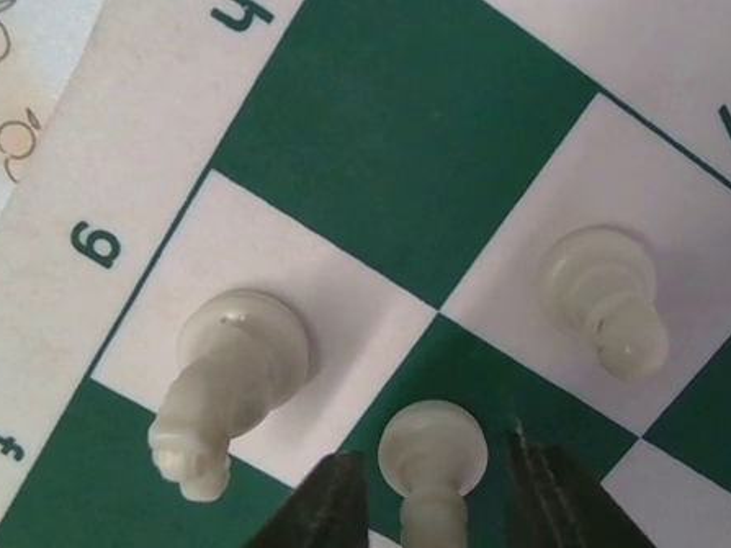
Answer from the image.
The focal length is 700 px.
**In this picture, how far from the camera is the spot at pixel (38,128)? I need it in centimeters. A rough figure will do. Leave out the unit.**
10

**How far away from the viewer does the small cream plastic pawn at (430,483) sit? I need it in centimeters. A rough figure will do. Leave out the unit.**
10

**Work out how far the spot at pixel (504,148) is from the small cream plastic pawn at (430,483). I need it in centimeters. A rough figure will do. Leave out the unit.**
5

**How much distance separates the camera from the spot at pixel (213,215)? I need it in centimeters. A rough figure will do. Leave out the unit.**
10

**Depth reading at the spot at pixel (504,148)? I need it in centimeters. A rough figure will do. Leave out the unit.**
9

